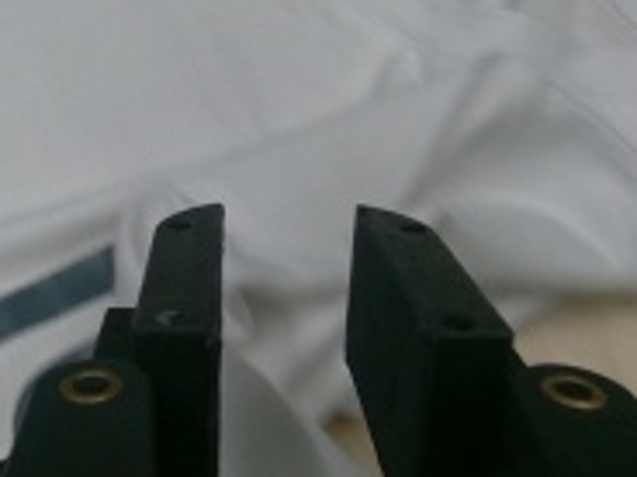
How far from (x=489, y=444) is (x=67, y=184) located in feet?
0.367

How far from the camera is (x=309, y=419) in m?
0.137

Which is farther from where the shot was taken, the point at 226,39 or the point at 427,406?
the point at 226,39

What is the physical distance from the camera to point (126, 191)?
161mm

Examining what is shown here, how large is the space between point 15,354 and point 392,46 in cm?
11.6

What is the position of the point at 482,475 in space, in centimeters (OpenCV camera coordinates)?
(1.6, 2.3, 7.8)

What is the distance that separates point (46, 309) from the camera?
0.147 metres

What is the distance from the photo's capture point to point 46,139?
0.528ft

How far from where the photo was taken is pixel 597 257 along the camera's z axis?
169 millimetres

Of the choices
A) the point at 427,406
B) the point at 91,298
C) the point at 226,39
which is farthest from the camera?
the point at 226,39

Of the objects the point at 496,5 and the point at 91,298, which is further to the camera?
the point at 496,5

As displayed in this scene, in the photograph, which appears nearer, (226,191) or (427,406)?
(427,406)

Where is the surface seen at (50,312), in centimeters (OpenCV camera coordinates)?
(-5.4, 1.5, 14.7)

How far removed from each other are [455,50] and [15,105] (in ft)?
0.350

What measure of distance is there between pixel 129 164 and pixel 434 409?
0.109 metres

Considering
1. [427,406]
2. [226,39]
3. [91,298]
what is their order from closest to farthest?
[427,406] < [91,298] < [226,39]

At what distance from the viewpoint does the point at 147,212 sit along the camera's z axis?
16.0 centimetres

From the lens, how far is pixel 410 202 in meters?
0.173

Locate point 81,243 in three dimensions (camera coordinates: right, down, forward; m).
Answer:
(-0.050, 0.001, 0.154)

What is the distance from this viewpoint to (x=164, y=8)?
184mm

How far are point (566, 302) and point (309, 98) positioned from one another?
7.3 cm

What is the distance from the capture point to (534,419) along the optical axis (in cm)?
6.9

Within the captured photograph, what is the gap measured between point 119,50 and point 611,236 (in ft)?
0.389
